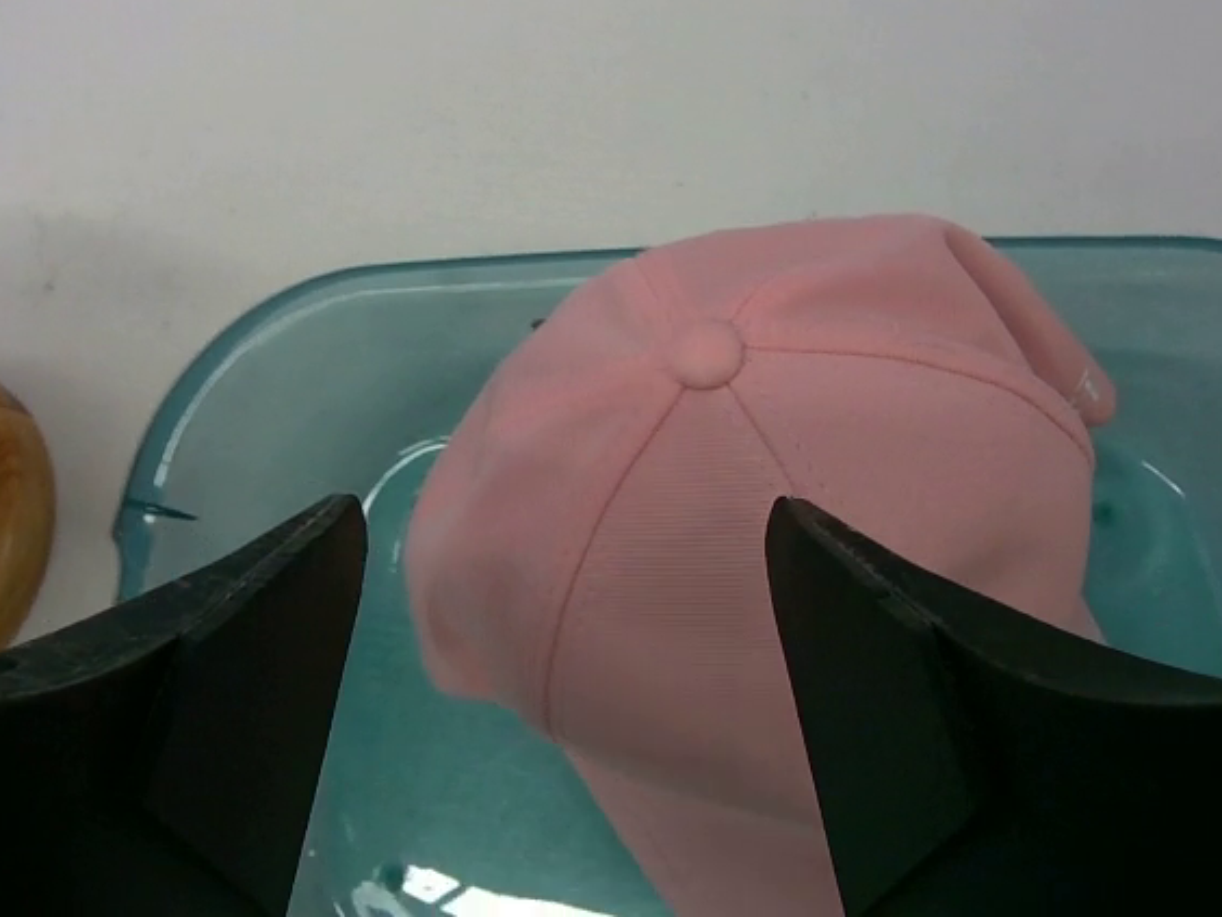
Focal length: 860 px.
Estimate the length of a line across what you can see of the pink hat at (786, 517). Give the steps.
Actual size ≈ 14.9 cm
Endpoints: (565, 750), (1020, 273)
Size in pixels = √((1020 - 565)² + (750 - 273)²) = 659 px
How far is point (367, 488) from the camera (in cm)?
32.7
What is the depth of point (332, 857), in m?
0.294
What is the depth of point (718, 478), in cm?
16.5
